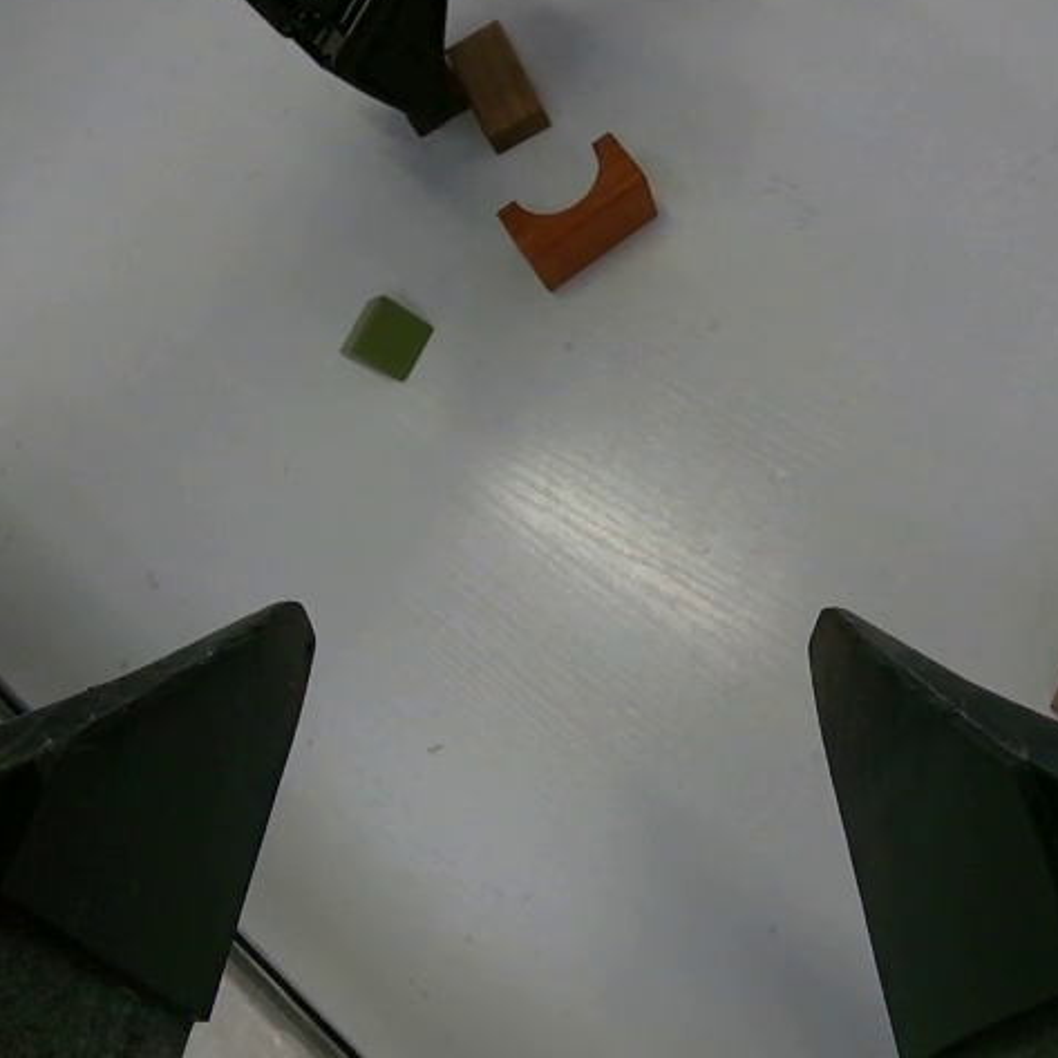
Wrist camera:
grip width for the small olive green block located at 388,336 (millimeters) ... 30
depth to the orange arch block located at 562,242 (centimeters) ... 37
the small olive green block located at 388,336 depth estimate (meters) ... 0.40
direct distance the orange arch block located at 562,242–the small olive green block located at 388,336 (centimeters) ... 9
